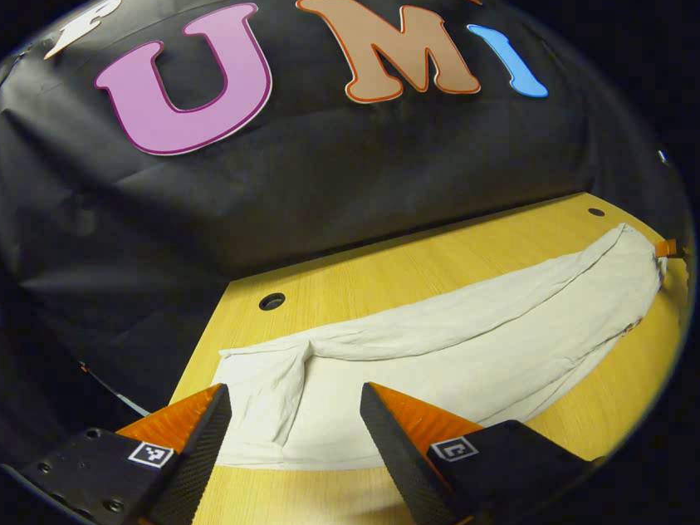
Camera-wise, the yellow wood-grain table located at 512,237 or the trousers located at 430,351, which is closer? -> the trousers
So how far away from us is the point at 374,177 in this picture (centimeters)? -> 45.7 centimeters
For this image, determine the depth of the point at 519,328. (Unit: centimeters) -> 26.9 centimeters
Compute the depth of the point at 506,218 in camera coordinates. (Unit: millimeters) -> 568 millimeters
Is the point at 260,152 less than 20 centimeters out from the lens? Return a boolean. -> false
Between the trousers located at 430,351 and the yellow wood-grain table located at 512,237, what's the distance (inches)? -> 14.7 inches
